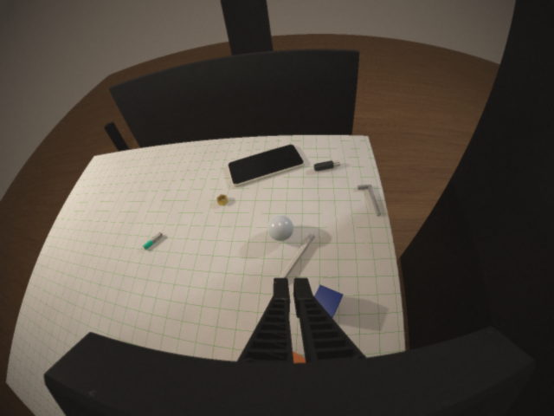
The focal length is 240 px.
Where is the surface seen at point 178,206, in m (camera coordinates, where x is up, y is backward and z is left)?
(0.003, -0.477, 0.204)

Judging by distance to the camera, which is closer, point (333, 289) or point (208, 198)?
point (333, 289)

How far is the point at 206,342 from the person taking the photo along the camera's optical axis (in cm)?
31.4

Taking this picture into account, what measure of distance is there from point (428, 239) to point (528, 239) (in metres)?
0.499

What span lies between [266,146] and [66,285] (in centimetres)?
57.5

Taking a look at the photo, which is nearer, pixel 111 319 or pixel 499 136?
pixel 111 319

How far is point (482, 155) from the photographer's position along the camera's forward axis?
0.460 metres

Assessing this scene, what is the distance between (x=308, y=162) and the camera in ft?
1.676

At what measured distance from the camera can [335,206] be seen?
1.429 feet

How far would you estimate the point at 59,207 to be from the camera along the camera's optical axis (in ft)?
5.336

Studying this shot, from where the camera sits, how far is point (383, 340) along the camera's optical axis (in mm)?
289

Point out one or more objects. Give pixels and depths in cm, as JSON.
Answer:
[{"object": "pencil", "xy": [298, 256], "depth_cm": 37.6}, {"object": "plug", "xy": [326, 165], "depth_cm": 48.2}, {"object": "hex key", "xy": [371, 196], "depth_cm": 43.2}, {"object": "nut", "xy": [222, 198], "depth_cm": 47.1}, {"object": "block", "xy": [328, 299], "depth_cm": 30.2}, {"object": "battery", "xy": [152, 241], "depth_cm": 42.1}]

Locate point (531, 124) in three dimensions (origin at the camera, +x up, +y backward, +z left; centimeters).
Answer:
(16.6, -27.1, -50.4)

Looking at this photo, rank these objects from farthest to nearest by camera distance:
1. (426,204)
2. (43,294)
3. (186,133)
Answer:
(426,204) > (186,133) > (43,294)

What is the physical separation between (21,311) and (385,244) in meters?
0.875

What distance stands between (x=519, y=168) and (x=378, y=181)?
0.336 meters

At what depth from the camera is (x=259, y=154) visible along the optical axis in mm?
530

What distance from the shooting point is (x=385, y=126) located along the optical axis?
172.2cm
